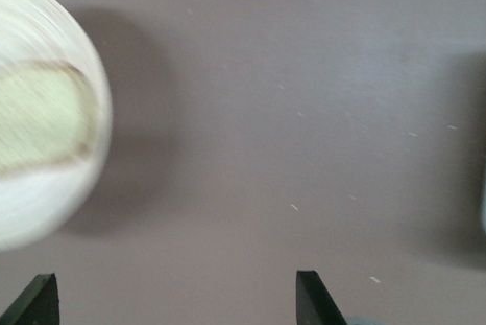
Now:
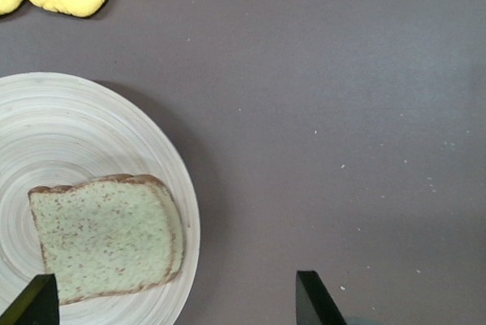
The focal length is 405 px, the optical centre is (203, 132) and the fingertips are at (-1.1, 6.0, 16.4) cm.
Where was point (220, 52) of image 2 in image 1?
[212, 23]
